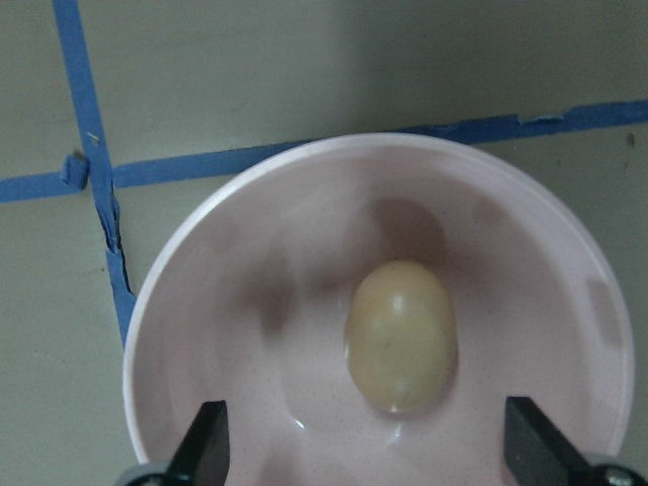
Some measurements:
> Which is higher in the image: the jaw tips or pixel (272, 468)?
the jaw tips
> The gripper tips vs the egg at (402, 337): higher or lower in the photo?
lower
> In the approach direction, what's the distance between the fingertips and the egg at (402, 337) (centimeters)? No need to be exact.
1 cm
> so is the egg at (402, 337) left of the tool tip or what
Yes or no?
no
